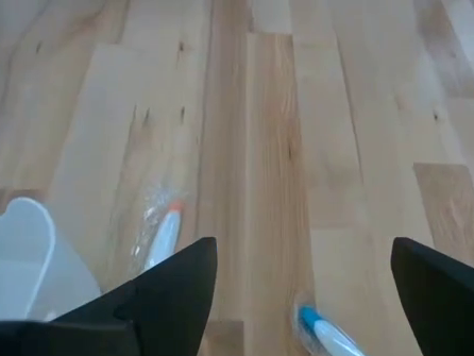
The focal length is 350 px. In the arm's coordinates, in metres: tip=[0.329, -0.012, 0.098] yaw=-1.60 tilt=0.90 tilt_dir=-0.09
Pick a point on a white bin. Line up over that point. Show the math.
White bin: pixel (14, 274)
Going straight down, the gripper lands at: (282, 323)
Offset right in the image: about -0.157 m
Offset up in the image: about 0.021 m
Image right, in the arm's axes = (cos(yaw), sin(yaw)) = (cos(-1.60), sin(-1.60)) = (-0.029, -1.000)
Image up, in the arm's axes = (-sin(yaw), cos(yaw)) = (1.000, -0.029)
Move = offset right * image right + offset up * image up = -0.157 * (-0.029, -1.000) + 0.021 * (1.000, -0.029) = (0.026, 0.156) m
Target = tip + move = (0.329, -0.012) + (0.026, 0.156) = (0.355, 0.144) m
Distance to move = sqrt(0.026^2 + 0.156^2) = 0.158 m
Lined up already (within 0.02 m)? 0.158 >= 0.02, so no
